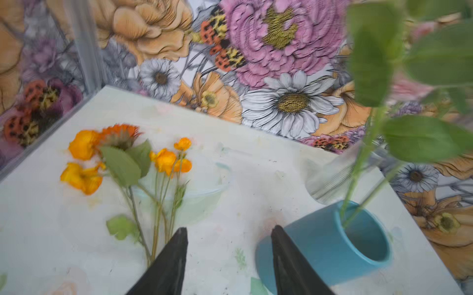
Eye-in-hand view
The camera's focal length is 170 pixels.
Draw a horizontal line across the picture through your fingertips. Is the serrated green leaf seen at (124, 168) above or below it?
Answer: The serrated green leaf seen at (124, 168) appears above the fingertips in the picture.
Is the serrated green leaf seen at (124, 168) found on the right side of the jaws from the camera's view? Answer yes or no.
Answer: No.
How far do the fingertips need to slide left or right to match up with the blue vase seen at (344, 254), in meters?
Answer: Maybe 0.128m to the right.
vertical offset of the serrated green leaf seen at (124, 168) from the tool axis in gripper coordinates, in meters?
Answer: Move 0.096m down.
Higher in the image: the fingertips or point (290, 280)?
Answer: The fingertips are higher in the image.
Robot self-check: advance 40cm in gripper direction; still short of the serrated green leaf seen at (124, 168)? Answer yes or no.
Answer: No.
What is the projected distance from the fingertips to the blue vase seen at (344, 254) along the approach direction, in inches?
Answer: That'd be 1.9in.
